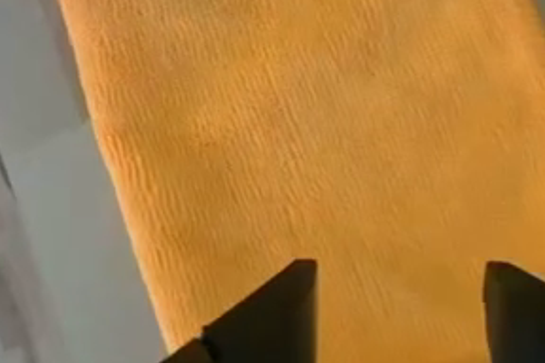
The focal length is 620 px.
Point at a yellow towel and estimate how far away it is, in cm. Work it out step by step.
Location: (343, 125)
Endpoints: (104, 154), (534, 7)
Size in pixels = sqrt((534 - 104)**2 + (154 - 7)**2) = 454 px
Actual size ~ 14.4 cm
Depth = focal length * actual size / size in pixels = 620 * 14.4 / 454 = 19.7 cm
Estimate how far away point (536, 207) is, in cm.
18.7
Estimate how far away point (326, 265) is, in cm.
19.0
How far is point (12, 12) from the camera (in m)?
0.217
